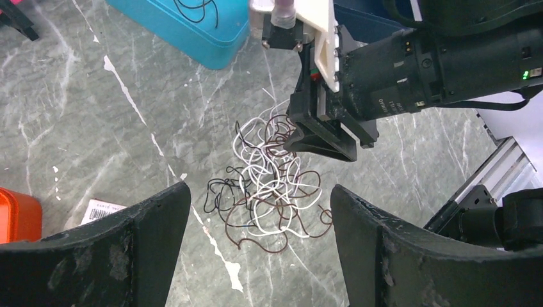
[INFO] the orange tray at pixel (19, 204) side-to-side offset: left: 0.207 m
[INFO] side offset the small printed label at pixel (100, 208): left: 0.166 m
